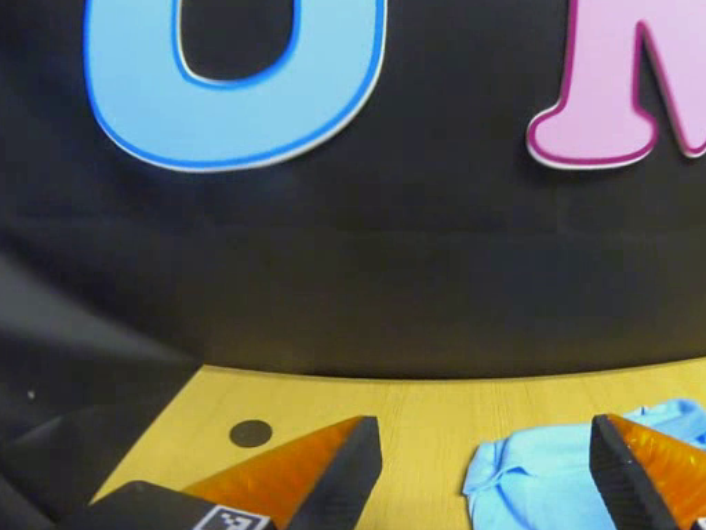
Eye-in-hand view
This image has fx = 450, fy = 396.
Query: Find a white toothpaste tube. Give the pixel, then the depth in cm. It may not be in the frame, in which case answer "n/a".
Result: n/a
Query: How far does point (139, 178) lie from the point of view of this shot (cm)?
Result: 38.7 centimetres
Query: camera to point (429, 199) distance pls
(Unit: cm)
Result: 35.6 centimetres
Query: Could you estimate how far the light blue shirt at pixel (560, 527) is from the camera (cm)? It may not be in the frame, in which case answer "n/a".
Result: 28.7 centimetres
